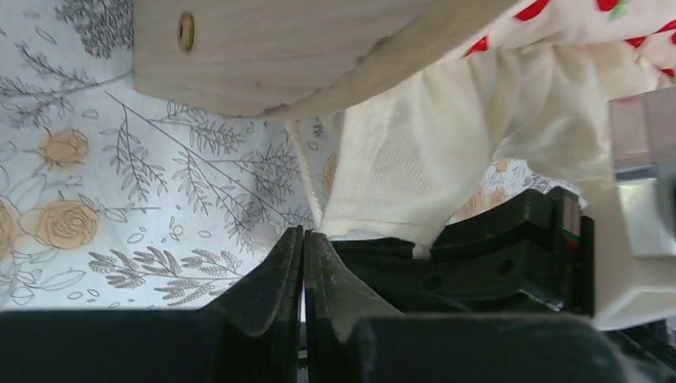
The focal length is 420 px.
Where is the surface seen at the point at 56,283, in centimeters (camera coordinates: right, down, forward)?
(-14.7, 4.8, 20.9)

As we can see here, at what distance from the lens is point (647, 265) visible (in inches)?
5.37

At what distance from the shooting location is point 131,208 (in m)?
0.222

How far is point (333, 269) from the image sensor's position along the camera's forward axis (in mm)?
102

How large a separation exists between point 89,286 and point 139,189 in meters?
0.059

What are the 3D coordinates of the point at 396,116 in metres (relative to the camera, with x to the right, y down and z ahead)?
(0.019, -0.024, 0.138)

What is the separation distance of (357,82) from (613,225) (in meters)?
0.138

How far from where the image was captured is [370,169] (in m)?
0.145

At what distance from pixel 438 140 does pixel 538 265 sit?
0.057m

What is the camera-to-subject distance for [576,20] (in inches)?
6.36

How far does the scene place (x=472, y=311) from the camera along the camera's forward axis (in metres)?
0.167

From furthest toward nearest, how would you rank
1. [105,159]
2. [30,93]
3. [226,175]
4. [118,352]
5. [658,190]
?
[226,175], [105,159], [30,93], [658,190], [118,352]

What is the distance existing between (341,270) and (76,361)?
0.075 metres

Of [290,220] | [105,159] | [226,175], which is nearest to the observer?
[105,159]

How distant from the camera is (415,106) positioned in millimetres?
139

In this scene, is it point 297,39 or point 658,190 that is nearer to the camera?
point 297,39

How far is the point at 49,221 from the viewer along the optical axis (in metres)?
0.200

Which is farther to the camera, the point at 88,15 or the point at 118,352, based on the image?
the point at 88,15

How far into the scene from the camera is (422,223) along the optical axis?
168 millimetres

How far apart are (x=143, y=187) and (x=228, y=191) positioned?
1.94 inches

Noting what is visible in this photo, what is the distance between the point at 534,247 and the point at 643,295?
34mm

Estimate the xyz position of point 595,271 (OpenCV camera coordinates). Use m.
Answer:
(0.093, 0.029, 0.158)

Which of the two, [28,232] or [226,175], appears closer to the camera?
[28,232]
